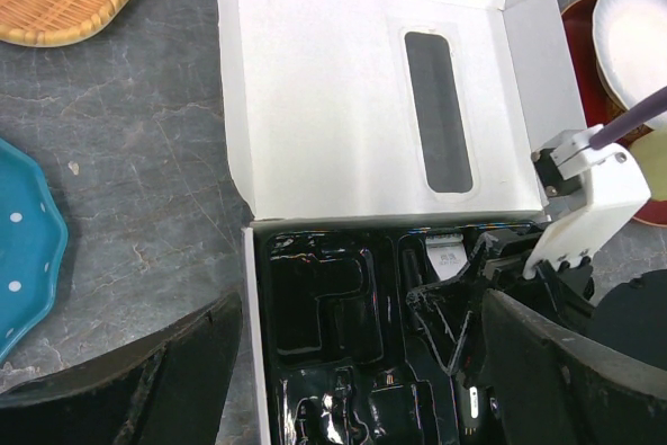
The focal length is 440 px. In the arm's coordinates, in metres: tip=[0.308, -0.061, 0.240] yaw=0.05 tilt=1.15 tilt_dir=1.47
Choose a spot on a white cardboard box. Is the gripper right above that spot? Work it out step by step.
White cardboard box: at (323, 134)
Where the gripper would land: (283, 332)
Error right in the image ≈ 0.023 m
Error up in the image ≈ 0.150 m
Image right, in the arm's axes = (cos(yaw), sin(yaw)) = (cos(0.05), sin(0.05)) = (0.999, 0.050)
Image up, in the arm's axes = (-sin(yaw), cos(yaw)) = (-0.050, 0.999)
Move = error right × image right + error up × image up = 0.023 × (0.999, 0.050) + 0.150 × (-0.050, 0.999) = (0.015, 0.151) m
Target = tip + move = (0.308, -0.061) + (0.015, 0.151) = (0.323, 0.090) m
Length of the move = √(0.015² + 0.151²) = 0.152 m
Lined up (within 0.02 m)? 0.152 ≥ 0.02, so no
